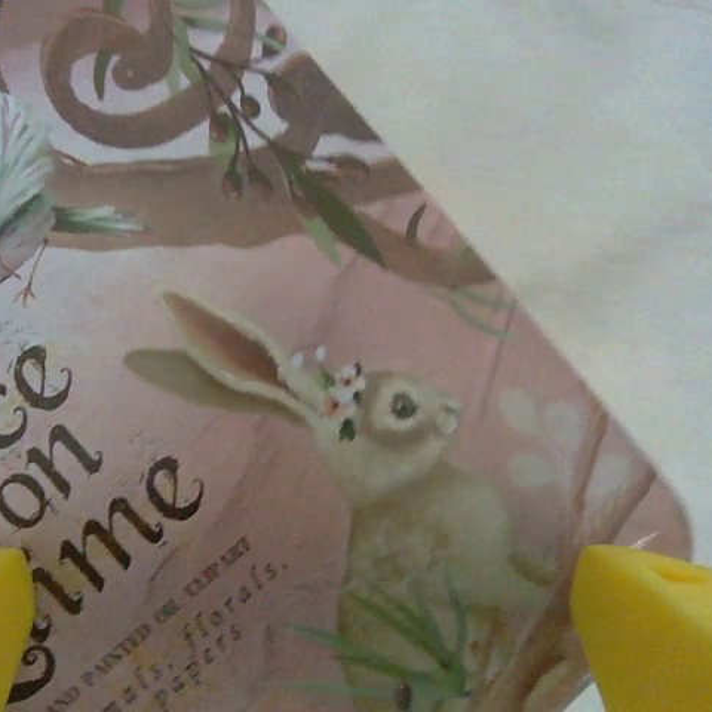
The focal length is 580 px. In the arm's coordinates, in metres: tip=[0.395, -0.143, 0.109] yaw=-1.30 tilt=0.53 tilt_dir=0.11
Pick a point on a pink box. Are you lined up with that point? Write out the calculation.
Pink box: pixel (276, 297)
Going straight down, the gripper lands at: (296, 561)
Offset right in the image: about -0.003 m
Offset up in the image: about 0.048 m
Image right, in the arm's axes = (cos(yaw), sin(yaw)) = (cos(-1.30), sin(-1.30)) = (0.267, -0.964)
Image up, in the arm's axes = (-sin(yaw), cos(yaw)) = (0.964, 0.267)
Move = offset right * image right + offset up * image up = -0.003 * (0.267, -0.964) + 0.048 * (0.964, 0.267) = (0.045, 0.016) m
New position = tip + move = (0.395, -0.143) + (0.045, 0.016) = (0.440, -0.127) m
Length of the move = sqrt(0.045^2 + 0.016^2) = 0.048 m
Lined up (within 0.02 m)? 0.048 >= 0.02, so no
